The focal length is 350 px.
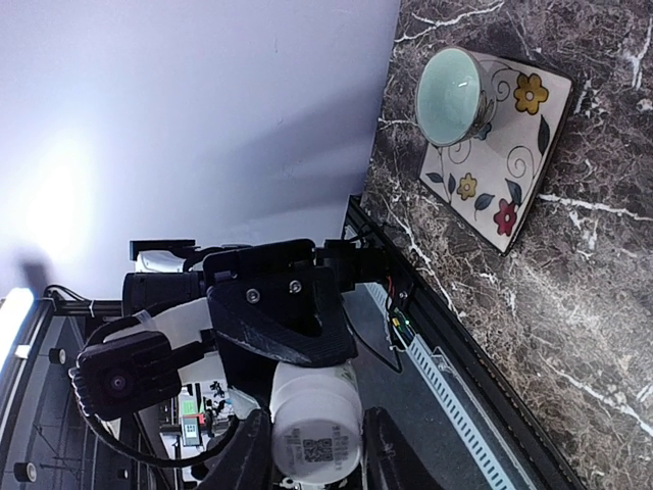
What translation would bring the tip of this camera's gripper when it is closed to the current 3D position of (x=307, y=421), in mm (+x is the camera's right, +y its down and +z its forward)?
(-3, -6, -9)

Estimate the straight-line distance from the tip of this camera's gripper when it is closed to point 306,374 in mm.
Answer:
18

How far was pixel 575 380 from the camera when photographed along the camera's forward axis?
0.262m

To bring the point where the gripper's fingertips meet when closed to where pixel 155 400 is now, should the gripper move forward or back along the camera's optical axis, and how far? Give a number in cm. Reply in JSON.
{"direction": "forward", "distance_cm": 5.6}

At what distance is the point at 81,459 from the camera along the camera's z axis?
2761 mm

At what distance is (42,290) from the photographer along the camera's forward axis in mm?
677

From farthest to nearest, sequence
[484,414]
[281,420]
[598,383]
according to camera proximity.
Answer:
1. [484,414]
2. [598,383]
3. [281,420]

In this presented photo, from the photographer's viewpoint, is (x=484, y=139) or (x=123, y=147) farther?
(x=123, y=147)

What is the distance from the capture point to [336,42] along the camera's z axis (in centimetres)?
59.9

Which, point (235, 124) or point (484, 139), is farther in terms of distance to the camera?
point (235, 124)

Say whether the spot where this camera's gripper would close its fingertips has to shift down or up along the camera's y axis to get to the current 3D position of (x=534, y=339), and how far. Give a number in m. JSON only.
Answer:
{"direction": "down", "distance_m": 0.050}

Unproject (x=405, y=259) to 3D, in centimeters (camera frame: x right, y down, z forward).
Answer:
(14.9, 2.4, 57.7)

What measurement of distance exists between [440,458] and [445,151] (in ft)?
1.514

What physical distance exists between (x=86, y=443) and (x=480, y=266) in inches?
173.60

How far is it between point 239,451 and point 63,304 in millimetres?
866

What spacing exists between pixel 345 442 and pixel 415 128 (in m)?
0.538

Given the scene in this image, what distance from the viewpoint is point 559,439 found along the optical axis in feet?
0.876

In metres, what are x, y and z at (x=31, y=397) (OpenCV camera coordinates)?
(-2.883, 1.530, 2.477)

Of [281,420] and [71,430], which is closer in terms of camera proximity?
[281,420]

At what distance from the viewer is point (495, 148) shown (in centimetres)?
36.5

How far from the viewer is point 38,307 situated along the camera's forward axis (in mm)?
619

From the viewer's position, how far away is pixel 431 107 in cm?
39.5

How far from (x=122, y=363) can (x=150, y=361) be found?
0.014 meters

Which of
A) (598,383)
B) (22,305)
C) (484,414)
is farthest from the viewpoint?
(22,305)

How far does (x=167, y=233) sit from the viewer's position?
71.3cm

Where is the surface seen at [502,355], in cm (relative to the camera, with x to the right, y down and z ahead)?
(22.1, 13.1, 36.4)

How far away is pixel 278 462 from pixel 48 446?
414.5cm
